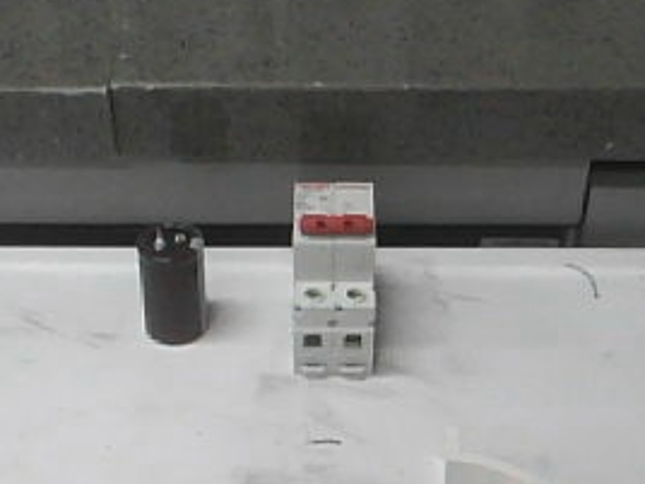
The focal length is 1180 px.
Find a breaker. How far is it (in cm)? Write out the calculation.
Position in the image: (333, 213)
Opposite edges: (334, 184), (334, 374)
Size in pixels = 374 − 184 = 190 px
Physical size ≈ 8.3 cm
Distance = focal length × physical size ÷ size in pixels = 1180 × 8.3 ÷ 190 = 51.5 cm
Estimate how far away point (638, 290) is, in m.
0.564
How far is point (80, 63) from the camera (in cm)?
56.0
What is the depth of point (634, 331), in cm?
54.1
